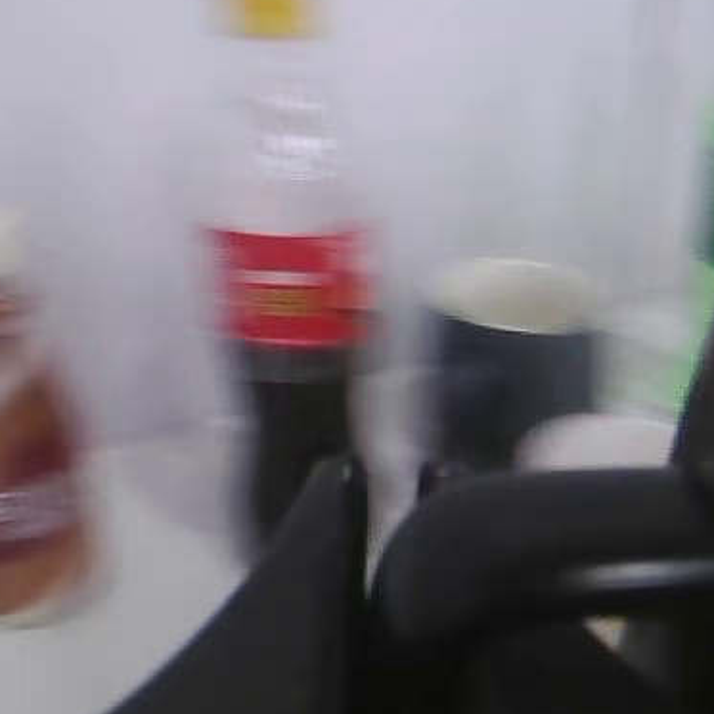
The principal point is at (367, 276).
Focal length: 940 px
What are the camera-frame x, y, z coordinates of the cup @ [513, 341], in centimetres? The axes are x forward, y right, z up.
(41.5, 6.5, -2.9)
